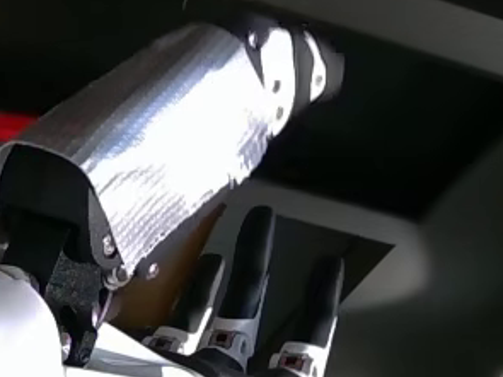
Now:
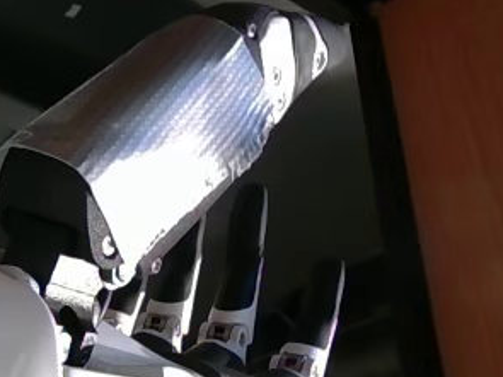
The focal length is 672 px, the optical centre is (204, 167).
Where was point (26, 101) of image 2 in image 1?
[270, 178]
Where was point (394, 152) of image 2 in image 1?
out of view
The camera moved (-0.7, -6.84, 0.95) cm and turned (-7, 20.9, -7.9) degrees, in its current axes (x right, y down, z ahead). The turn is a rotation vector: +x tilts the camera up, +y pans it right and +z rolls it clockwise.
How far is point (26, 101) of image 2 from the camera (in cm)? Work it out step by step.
In image 1: (270, 178)
Lens distortion: small
Corrected for the turn = (270, 178) rotated by (7, -20.9, 7.9) degrees = (24, 86)
Disparity in y = 86 − 101 = -15 px
Pixels from centre = 86 − 167 = -81 px
Depth = (focal length × move down − pixels from centre × move ahead) / disparity = (672 × (-6.84) − (-81) × 0.95) / (-15) = (-4596.48 − (-76.95)) / (-15) = -4519.53 / (-15) = 301.3 cm
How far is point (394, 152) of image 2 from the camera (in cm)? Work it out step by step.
In image 1: out of view, so can't triangulate
Estimated depth ≈ 78.0 cm
